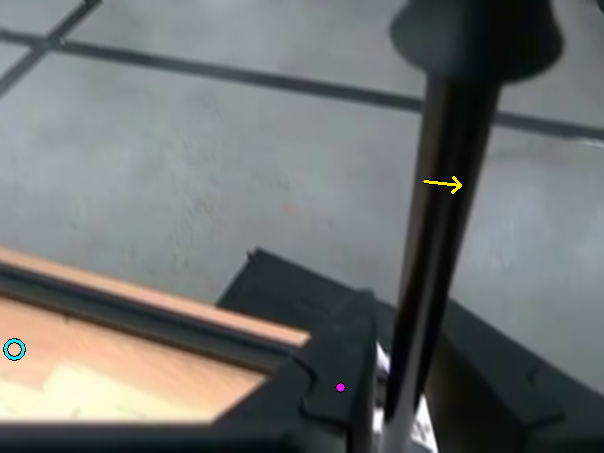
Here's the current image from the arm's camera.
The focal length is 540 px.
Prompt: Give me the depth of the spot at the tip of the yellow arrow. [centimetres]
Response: Roughly 5.9 centimeters from the viewpoint.

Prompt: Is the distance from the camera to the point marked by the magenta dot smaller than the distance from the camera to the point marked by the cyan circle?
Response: Yes.

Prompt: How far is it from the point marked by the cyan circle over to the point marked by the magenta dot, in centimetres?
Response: Somewhere around 39.1 centimeters.

